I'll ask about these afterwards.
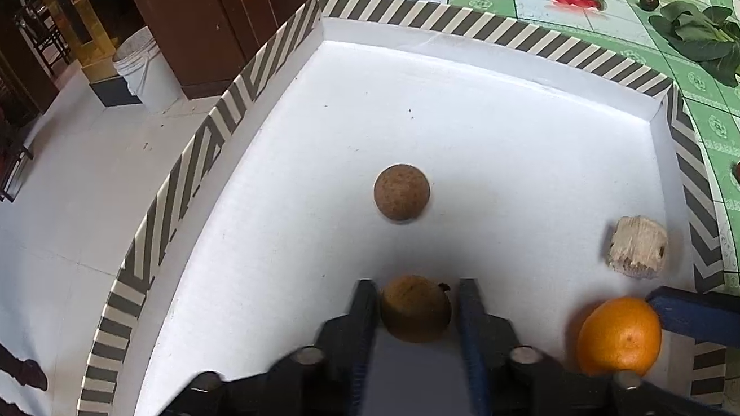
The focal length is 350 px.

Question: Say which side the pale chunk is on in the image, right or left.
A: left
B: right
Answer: B

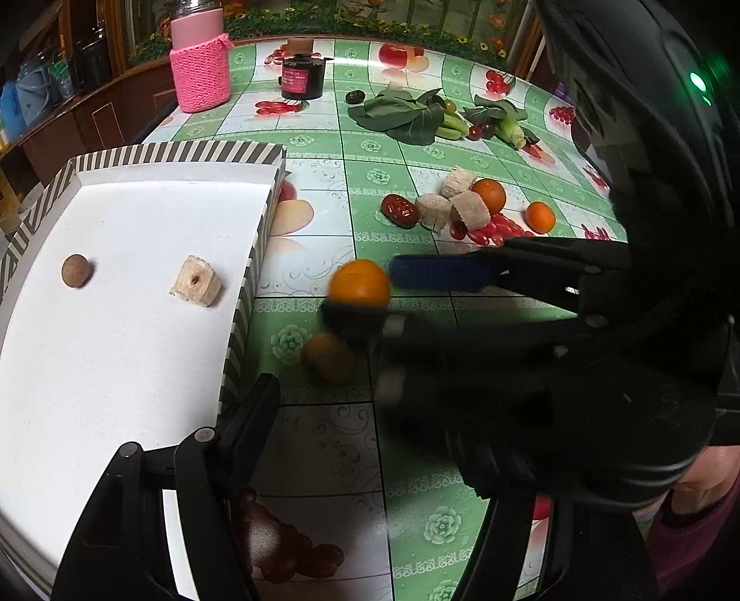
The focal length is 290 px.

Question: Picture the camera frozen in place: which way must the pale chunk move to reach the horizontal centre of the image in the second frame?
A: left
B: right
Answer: B

